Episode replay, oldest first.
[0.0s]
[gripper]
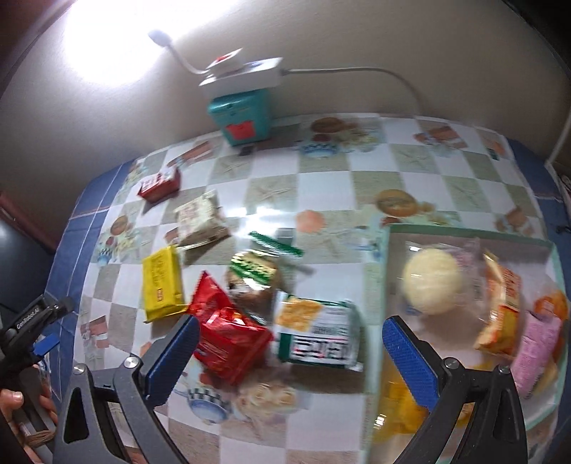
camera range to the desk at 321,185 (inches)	9.8
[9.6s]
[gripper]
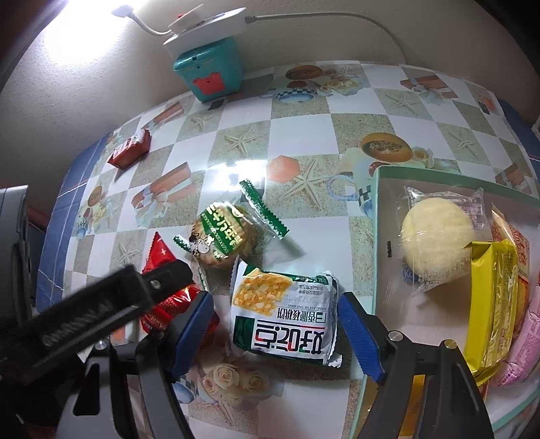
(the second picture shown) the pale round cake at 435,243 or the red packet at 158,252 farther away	red packet
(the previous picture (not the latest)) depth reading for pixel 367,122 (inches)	11.2
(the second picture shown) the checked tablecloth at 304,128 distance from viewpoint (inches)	7.4
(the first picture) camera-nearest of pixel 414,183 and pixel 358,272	pixel 358,272
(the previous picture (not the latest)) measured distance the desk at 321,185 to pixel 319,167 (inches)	1.3
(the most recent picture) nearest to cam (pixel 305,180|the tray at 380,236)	tray at 380,236
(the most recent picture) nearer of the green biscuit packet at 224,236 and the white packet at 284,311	white packet
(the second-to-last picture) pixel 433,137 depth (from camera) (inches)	10.1
